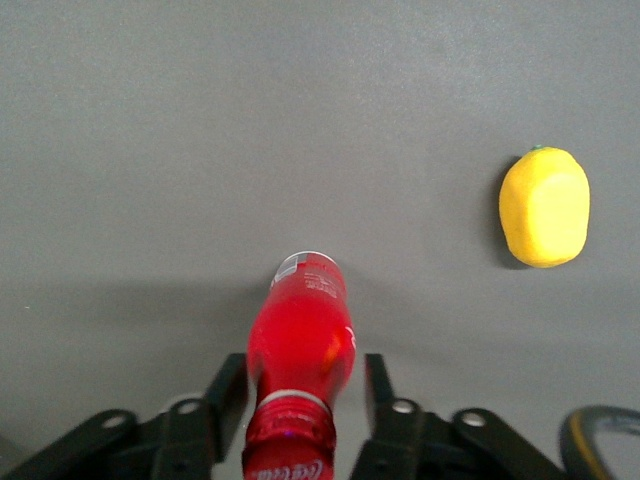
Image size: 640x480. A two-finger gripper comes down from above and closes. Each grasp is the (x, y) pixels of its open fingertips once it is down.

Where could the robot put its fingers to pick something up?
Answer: [[530, 268], [552, 143]]

